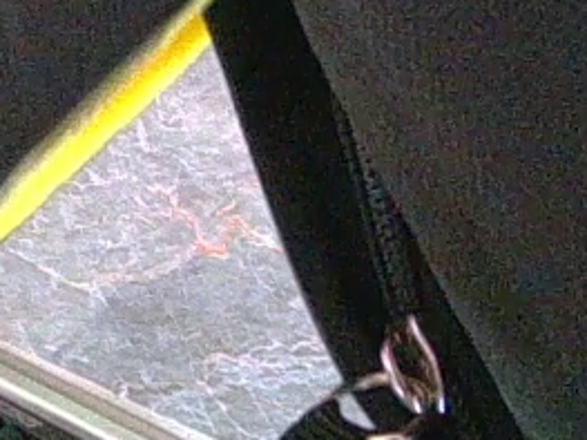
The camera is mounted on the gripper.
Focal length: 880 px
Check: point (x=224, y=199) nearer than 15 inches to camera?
Yep.
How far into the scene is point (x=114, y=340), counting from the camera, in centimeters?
36.0 centimeters, roughly.
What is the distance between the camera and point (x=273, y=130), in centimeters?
Maybe 9.4 centimeters.
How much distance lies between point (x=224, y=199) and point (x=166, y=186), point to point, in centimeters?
I'd say 2.7 centimeters.
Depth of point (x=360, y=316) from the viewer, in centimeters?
Its depth is about 9.3 centimeters.
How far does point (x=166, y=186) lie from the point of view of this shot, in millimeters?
Approximately 304 millimeters.
